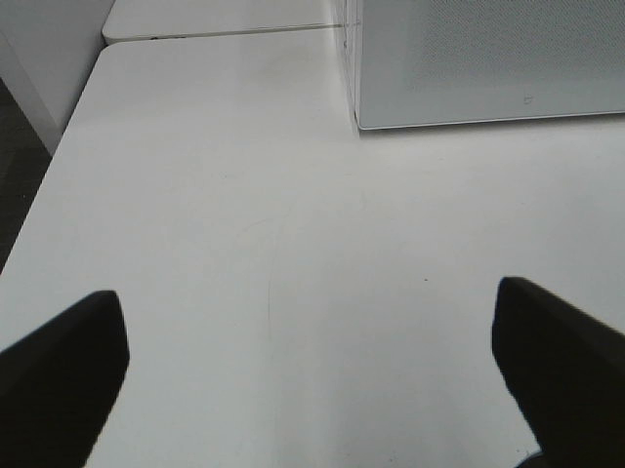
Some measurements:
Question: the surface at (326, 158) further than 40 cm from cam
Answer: Yes

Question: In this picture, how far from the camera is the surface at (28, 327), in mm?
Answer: About 393 mm

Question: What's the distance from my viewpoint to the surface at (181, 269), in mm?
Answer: About 422 mm

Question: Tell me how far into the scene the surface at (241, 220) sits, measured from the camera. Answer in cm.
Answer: About 45.5 cm

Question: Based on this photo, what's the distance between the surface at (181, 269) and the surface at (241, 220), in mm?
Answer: About 72 mm

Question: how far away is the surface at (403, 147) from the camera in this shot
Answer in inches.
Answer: About 20.0 in

